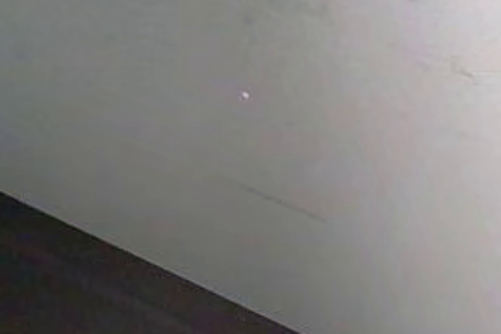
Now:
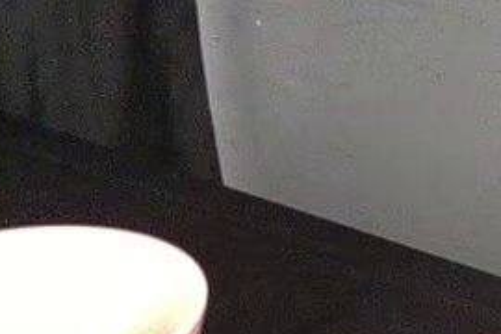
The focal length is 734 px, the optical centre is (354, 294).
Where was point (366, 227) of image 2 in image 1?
[23, 182]
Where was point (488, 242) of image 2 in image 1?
[147, 214]
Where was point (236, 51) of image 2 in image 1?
out of view
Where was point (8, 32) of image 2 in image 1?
out of view
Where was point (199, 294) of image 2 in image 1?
out of view
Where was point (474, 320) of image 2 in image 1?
[55, 279]
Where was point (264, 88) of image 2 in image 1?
out of view
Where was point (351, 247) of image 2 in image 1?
out of view
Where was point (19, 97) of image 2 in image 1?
out of view
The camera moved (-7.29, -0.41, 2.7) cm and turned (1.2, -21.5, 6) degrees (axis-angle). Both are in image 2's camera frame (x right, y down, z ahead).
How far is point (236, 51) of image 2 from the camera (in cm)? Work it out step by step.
Same point in image 1: out of view, so can't triangulate
Estimated depth ≈ 92.0 cm
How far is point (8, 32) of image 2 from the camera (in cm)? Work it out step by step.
Same point in image 1: out of view, so can't triangulate
Estimated depth ≈ 81.9 cm
